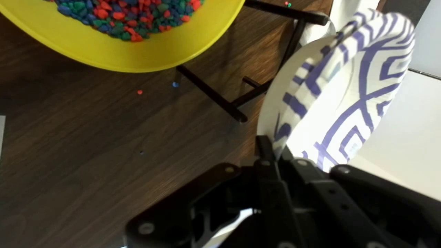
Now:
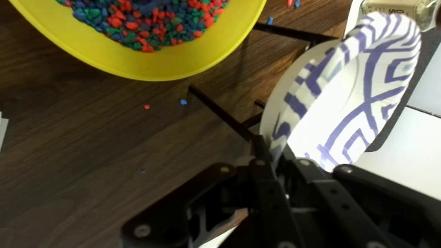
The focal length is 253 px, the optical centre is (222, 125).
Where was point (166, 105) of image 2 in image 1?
[158, 89]
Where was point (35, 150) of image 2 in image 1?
[36, 142]
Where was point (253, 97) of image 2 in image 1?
[243, 74]
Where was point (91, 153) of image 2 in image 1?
[90, 141]
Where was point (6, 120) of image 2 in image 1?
[3, 117]
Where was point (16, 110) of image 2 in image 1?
[11, 106]
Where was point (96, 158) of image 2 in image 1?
[96, 145]
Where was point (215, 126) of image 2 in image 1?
[207, 105]
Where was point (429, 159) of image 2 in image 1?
[414, 116]
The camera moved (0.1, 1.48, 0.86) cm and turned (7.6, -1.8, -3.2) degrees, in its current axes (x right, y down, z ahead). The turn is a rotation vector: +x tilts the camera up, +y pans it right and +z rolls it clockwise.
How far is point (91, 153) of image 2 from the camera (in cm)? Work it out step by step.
In image 1: (90, 141)
Lens distortion: small
With the camera's turn undone = (90, 141) rotated by (-7.6, 1.8, 3.2) degrees = (96, 167)
Parallax in y = 167 - 153 = 14 px
Pixels from centre = 167 - 125 = 42 px
Depth = (focal length * move down - pixels from centre * move ahead) / parallax = (253 * 1.48 - 42 * 0.86) / 14 = (374.44 - 36.12) / 14 = 338.32 / 14 = 24.2 cm
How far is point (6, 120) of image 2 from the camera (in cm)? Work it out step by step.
In image 1: (3, 117)
Lens distortion: small
With the camera's turn undone = (3, 117) rotated by (-7.6, 1.8, 3.2) degrees = (16, 139)
Parallax in y = 139 - 120 = 19 px
Pixels from centre = 139 - 125 = 14 px
Depth = (focal length * move down - pixels from centre * move ahead) / parallax = (253 * 1.48 - 14 * 0.86) / 19 = (374.44 - 12.04) / 19 = 362.4 / 19 = 19.1 cm
